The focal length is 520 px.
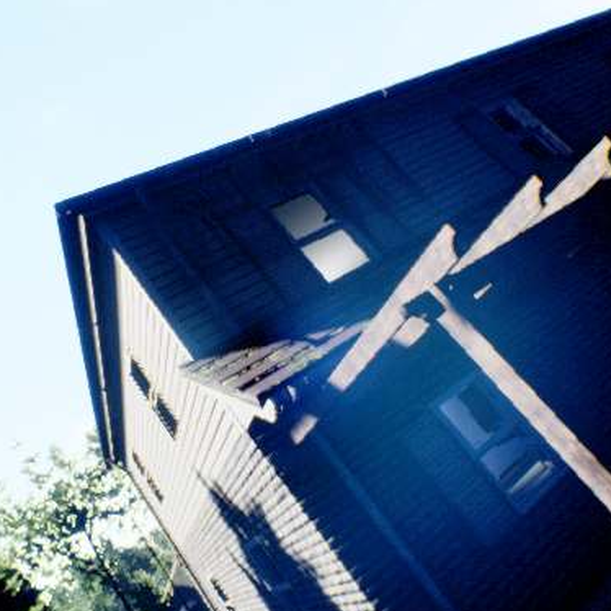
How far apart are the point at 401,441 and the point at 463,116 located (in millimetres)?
6360

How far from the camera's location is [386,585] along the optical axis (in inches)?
201

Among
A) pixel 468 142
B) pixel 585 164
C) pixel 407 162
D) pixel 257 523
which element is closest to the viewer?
pixel 585 164

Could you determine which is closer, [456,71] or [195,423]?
[195,423]

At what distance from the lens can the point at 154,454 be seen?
33.5 ft

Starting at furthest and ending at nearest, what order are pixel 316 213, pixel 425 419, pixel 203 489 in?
1. pixel 316 213
2. pixel 203 489
3. pixel 425 419

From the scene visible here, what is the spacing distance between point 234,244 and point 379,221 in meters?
2.24

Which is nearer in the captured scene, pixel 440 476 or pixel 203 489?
pixel 440 476

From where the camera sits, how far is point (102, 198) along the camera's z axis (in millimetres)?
6252

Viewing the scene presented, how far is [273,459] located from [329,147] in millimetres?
5114

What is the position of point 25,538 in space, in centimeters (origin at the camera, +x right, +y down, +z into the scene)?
(-2555, 2117, 4350)

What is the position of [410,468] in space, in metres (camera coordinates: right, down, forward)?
(1.18, 1.85, 5.91)

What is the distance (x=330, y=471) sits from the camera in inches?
221

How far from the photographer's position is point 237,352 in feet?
18.7

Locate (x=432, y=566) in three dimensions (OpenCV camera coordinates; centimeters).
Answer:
(131, 272, 536)

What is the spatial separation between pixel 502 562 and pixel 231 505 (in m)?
3.65

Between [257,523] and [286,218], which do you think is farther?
[286,218]

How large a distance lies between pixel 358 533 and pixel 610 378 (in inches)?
172

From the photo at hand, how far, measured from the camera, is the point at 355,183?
8.16m

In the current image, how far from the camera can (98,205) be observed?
20.6ft

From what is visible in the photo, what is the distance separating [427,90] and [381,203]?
2904 millimetres

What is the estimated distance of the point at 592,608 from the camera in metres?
5.33

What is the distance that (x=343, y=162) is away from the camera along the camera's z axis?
841 centimetres
